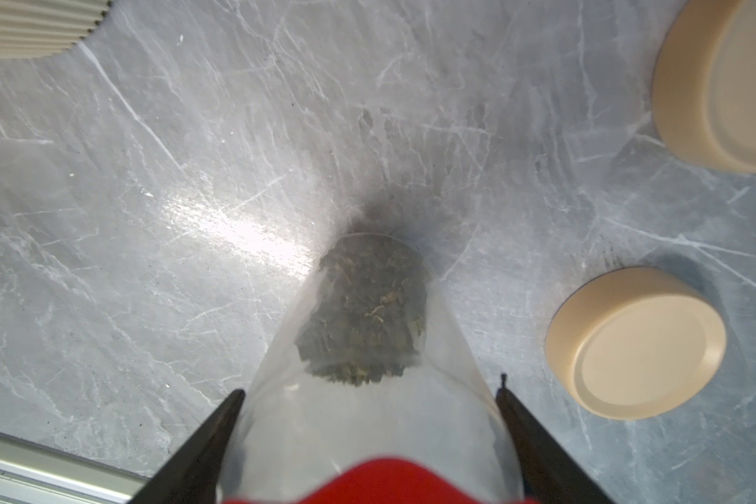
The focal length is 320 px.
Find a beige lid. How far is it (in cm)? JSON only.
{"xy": [636, 339], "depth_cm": 16.5}
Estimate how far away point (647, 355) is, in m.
0.169
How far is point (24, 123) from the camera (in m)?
0.147
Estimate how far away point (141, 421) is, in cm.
21.3
